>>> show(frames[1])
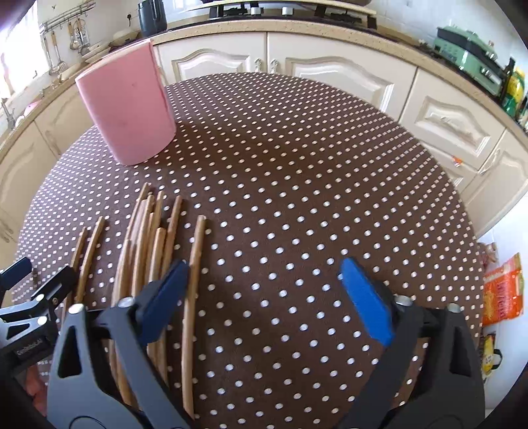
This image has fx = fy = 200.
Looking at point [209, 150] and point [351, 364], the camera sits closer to point [351, 364].
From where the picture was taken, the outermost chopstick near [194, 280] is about 111 mm away.
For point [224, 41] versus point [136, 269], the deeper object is point [224, 41].
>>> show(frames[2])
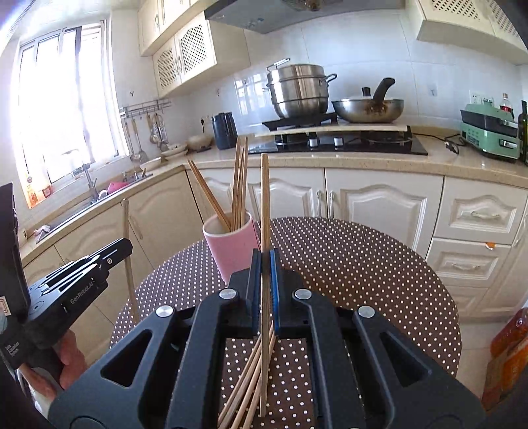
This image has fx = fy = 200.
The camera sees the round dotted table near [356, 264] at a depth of 315 mm.
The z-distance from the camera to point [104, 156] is 1176 mm.
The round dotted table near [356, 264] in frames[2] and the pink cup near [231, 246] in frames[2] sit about 212 mm from each other.
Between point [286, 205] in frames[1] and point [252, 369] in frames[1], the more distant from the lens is point [286, 205] in frames[1].
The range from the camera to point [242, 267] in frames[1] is 119 mm.
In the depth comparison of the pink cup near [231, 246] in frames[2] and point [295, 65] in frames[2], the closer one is the pink cup near [231, 246] in frames[2].
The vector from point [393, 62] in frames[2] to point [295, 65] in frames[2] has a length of 555 mm.
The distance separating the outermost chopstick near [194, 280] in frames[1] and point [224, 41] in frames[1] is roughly 616 mm.
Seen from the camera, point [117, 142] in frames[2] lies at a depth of 1232 mm.
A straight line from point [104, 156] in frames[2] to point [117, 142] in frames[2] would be 151 mm long.
